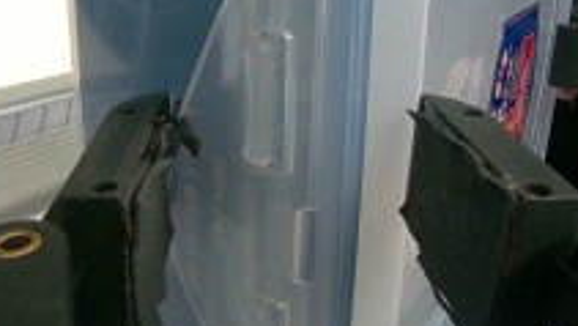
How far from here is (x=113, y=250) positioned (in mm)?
74

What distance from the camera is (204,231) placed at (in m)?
0.12

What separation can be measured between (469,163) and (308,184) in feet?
0.08

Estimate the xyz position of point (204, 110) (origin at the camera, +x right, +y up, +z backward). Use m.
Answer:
(-0.016, 0.009, -0.107)

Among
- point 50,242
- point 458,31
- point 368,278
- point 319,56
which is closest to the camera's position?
point 50,242

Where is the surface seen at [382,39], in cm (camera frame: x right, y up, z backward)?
(1.5, 2.1, -10.0)

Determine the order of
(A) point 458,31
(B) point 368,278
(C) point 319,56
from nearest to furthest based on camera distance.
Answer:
(C) point 319,56
(B) point 368,278
(A) point 458,31

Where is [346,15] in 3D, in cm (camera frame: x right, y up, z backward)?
(0.8, 2.2, -8.9)

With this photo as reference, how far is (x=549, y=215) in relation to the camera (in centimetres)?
7.6

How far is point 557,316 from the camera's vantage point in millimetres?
78

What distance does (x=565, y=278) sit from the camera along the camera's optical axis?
0.08 metres

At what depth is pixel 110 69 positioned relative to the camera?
139 mm

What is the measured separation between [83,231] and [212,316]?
2.36 inches

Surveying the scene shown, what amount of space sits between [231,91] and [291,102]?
11 millimetres

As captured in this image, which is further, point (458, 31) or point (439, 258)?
point (458, 31)

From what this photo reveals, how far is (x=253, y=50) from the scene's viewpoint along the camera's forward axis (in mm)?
95

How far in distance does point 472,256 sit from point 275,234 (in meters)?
0.03

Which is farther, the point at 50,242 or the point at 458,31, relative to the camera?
the point at 458,31

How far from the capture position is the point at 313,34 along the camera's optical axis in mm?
90

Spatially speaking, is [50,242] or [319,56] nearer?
[50,242]

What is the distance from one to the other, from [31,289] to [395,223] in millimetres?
83

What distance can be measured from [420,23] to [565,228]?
0.06 m

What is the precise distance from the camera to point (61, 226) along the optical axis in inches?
2.89
